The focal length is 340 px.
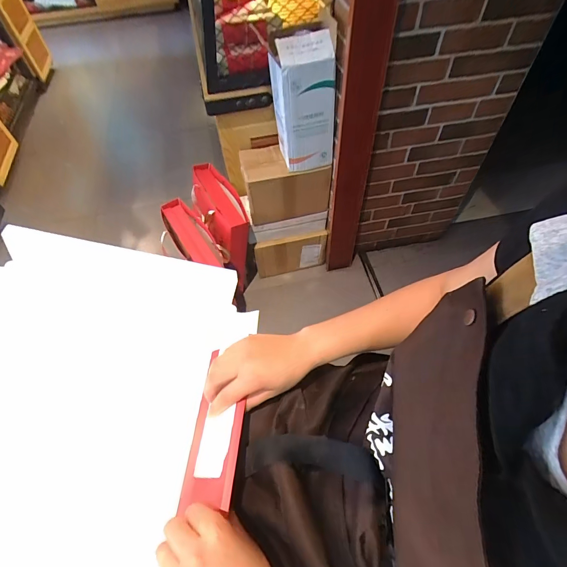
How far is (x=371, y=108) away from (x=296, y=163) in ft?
0.982

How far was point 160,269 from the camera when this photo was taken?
1.630 feet

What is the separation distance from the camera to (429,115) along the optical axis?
3.191ft

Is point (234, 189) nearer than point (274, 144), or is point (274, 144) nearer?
point (274, 144)

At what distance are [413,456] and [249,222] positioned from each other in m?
0.962

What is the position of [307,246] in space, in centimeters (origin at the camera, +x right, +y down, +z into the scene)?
(9.2, -13.9, 129.9)

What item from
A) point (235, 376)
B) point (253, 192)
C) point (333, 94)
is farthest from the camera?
point (253, 192)

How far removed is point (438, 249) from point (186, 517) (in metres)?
1.458

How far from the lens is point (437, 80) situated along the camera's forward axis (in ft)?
2.889

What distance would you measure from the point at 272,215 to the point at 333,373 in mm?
752

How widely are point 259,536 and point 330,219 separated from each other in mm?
980

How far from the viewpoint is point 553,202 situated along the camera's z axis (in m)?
1.720

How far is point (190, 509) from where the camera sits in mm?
353

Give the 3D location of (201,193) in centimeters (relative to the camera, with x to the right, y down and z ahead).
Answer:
(-27.2, -29.7, 114.0)

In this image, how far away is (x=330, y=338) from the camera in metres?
0.436

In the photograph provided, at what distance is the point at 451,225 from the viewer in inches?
60.19

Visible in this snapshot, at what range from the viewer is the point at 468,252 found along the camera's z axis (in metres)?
1.598

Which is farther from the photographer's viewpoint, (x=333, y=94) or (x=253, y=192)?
(x=253, y=192)

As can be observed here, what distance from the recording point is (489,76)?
0.915 metres

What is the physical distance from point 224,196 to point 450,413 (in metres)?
1.005

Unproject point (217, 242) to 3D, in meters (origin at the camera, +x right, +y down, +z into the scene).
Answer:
(-0.229, -0.141, 1.184)

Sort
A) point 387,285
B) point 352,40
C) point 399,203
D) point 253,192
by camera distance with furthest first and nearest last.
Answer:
point 387,285 → point 399,203 → point 253,192 → point 352,40

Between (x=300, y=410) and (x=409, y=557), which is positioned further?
(x=300, y=410)
